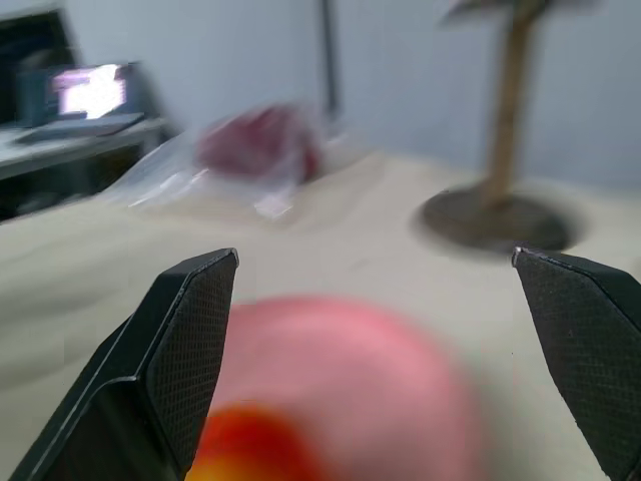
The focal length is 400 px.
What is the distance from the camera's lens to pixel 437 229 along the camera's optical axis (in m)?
0.40

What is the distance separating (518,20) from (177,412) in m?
0.36

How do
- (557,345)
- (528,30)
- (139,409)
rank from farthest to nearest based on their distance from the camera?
(528,30), (557,345), (139,409)

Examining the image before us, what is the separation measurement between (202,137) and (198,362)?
51.4 cm

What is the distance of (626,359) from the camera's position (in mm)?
64

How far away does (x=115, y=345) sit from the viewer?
0.200ft

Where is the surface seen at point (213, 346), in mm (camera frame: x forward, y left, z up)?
(85, 22, -23)

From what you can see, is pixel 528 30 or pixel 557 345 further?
pixel 528 30

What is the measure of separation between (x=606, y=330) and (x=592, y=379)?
0.01 m

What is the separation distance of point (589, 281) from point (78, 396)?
0.287 ft

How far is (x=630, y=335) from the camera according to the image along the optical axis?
0.06 metres

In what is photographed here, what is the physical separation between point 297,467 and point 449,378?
9.5 centimetres

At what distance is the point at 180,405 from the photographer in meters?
0.07

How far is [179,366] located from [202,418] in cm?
1.5

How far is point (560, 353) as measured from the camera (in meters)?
0.08

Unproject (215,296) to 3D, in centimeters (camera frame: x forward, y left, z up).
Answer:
(8.7, 2.2, -1.2)

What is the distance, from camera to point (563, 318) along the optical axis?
8.1cm

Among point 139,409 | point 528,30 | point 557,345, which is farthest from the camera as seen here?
point 528,30

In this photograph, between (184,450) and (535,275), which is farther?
(535,275)

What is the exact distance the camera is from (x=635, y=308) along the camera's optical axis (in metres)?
0.07

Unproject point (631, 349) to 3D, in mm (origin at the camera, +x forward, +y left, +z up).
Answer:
(63, -51, -17)

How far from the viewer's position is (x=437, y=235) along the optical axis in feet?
1.31

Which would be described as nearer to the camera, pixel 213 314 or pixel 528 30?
pixel 213 314
